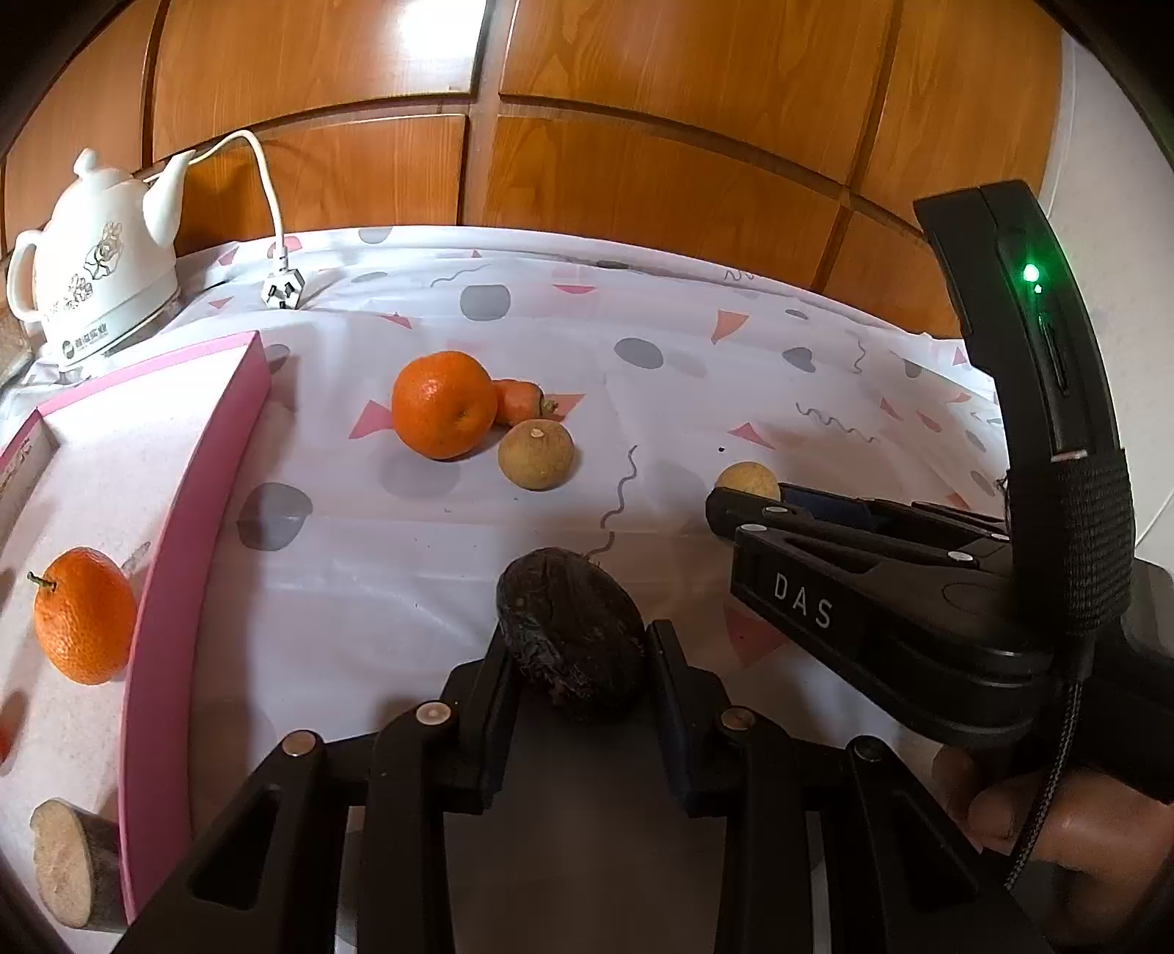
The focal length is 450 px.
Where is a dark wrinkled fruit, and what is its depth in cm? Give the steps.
Pixel: (572, 630)
Opposite edges: (508, 566), (636, 695)
Apparent span = √((636 − 508)² + (695 − 566)²) = 182 px
Real span ≈ 4.3 cm
Distance = focal length × real span / apparent span = 450 × 4.3 / 182 = 10.6 cm
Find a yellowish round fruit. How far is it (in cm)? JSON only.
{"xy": [752, 478], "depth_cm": 17.0}
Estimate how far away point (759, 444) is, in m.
0.22
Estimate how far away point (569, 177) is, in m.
0.32
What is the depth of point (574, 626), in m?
0.10
